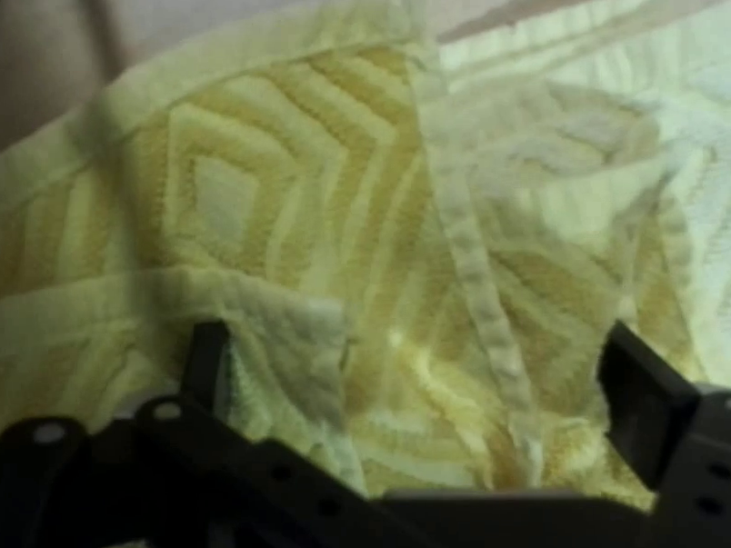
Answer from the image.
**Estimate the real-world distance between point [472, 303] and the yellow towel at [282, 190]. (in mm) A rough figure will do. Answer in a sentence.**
The segment joining point [472, 303] and the yellow towel at [282, 190] has a length of 50 mm.

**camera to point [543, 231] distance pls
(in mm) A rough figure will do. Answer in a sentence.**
The depth of point [543, 231] is 153 mm.

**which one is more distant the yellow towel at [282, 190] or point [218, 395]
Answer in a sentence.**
As for the yellow towel at [282, 190] and point [218, 395], the farther away is the yellow towel at [282, 190].

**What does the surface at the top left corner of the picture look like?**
A plain, pale pinkish-grey surface

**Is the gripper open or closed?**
It is open.

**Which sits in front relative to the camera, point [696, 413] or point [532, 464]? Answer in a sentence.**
In the comparison between point [696, 413] and point [532, 464], the closer to the camera is point [696, 413].

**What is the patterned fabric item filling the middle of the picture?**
It looks like a yellow towel with a pale border.

